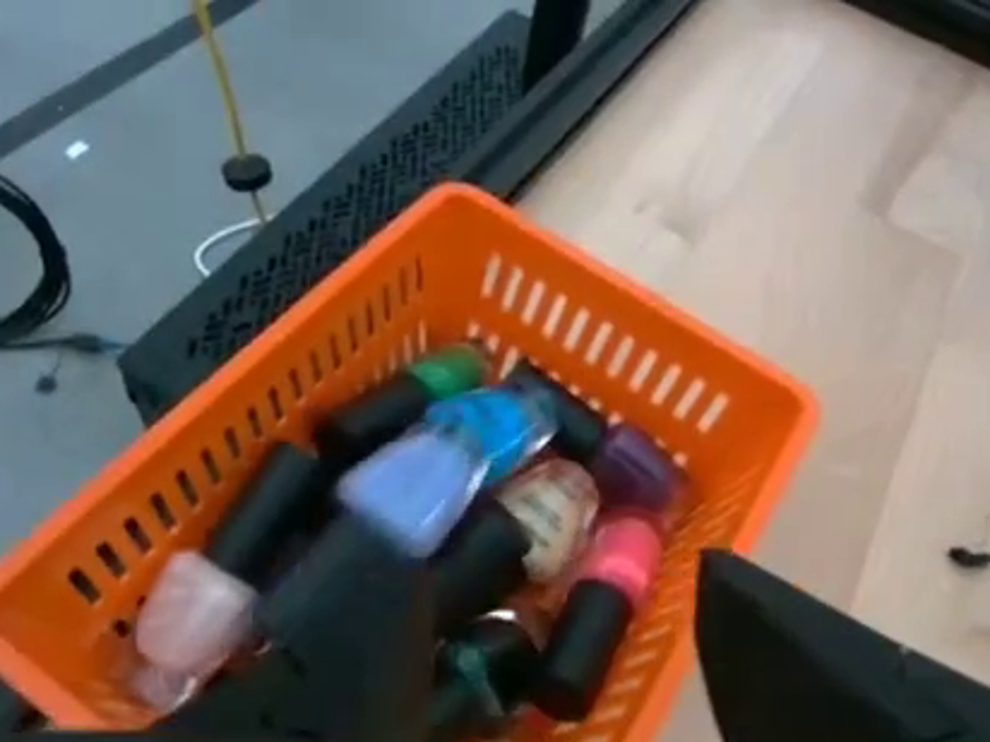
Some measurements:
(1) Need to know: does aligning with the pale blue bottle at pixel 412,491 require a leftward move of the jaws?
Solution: yes
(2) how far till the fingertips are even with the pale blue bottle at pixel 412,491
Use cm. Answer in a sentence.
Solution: Projected onto the approach axis, the distance from the fingertips to the pale blue bottle at pixel 412,491 comes to 5.7 centimetres.
